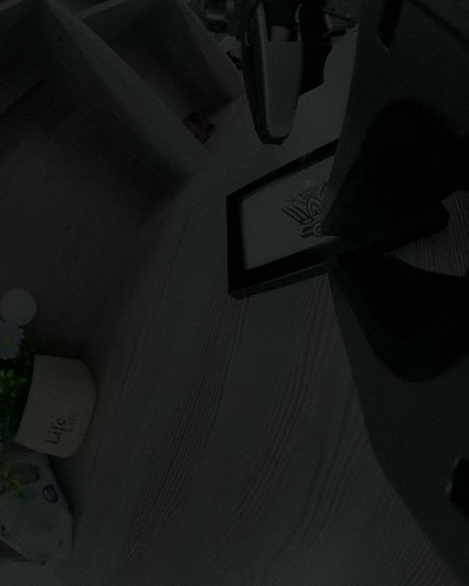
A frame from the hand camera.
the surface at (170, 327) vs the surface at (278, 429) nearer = The surface at (278, 429)
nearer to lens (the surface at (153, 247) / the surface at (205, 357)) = The surface at (205, 357)
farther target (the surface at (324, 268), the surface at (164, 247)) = The surface at (164, 247)
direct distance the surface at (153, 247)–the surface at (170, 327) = 139 millimeters
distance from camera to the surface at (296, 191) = 166 millimeters
